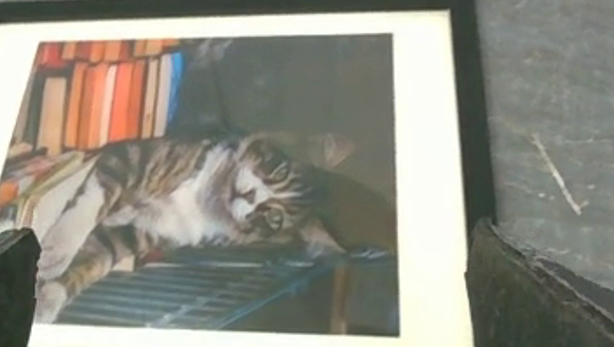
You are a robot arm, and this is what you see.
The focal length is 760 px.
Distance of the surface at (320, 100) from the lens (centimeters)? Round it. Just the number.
60
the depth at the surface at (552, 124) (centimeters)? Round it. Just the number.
57
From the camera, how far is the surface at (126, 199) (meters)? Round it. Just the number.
0.56
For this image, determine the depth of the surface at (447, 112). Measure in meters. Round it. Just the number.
0.58
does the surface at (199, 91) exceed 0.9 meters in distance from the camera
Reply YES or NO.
NO.
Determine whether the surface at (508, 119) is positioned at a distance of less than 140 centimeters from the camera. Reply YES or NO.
YES.
